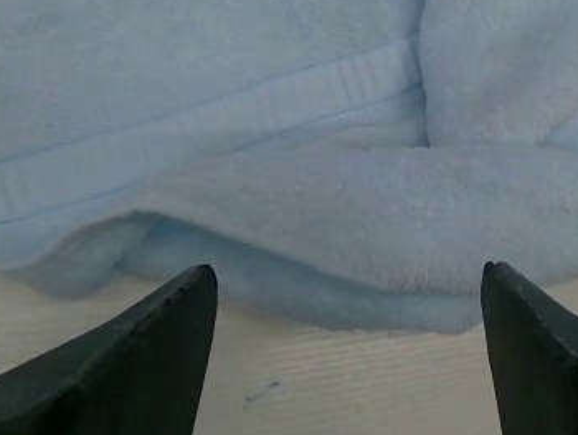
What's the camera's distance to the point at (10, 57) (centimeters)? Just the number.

23.4

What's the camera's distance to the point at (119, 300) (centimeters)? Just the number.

24.1

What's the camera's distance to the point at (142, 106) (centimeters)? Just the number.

24.1

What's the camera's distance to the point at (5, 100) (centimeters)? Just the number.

23.4

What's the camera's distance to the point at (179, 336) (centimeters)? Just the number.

12.6

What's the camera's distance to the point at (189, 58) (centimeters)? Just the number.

24.2

